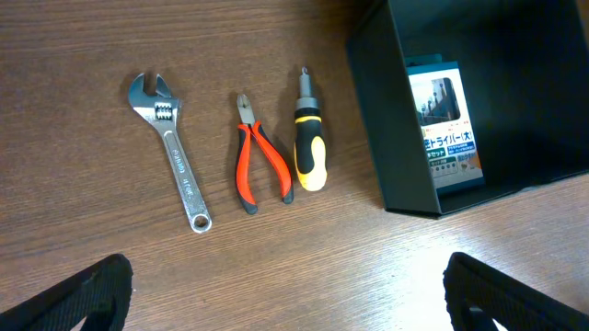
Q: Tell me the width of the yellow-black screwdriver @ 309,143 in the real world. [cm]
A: 2.3
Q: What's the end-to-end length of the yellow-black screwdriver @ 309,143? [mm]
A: 118
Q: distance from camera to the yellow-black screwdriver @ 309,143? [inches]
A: 10.6
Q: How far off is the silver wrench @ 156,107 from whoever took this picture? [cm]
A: 25.9
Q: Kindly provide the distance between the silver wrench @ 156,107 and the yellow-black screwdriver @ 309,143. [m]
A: 0.137
